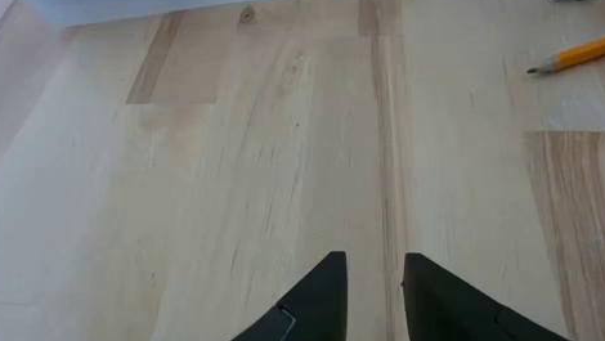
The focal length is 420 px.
**Which is more close to camera, pixel [476, 189] or pixel [157, 50]?**
pixel [476, 189]

**Give the 3D distance separating pixel [54, 137] and pixel [256, 120]. (in cm) Round it.**
9

**How much extra depth does pixel [54, 137] have over pixel [92, 313] in cm? Round it.**
5

**Guess how far pixel [59, 22] is from the lens. (in cm) Round it.**
24

